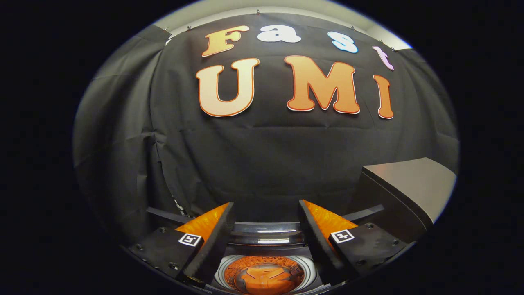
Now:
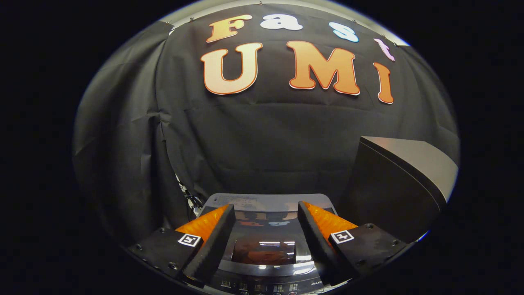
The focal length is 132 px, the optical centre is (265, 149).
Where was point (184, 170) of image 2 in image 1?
[180, 191]
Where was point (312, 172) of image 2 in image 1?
[311, 194]
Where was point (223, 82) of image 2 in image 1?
[219, 103]
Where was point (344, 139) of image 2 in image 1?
[343, 160]
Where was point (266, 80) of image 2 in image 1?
[263, 101]
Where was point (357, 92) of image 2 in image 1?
[358, 111]
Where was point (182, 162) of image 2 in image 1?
[179, 183]
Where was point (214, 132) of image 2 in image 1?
[210, 155]
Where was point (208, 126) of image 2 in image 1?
[204, 149]
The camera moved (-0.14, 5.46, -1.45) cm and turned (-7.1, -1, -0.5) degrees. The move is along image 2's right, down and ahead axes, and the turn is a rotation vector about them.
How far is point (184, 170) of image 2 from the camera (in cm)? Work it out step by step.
Same point in image 1: (180, 191)
Lens distortion: too large to triangulate
Estimated depth: about 64.9 cm
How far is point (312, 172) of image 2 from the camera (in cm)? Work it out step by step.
Same point in image 1: (311, 194)
Lens distortion: too large to triangulate
Estimated depth: about 67.8 cm
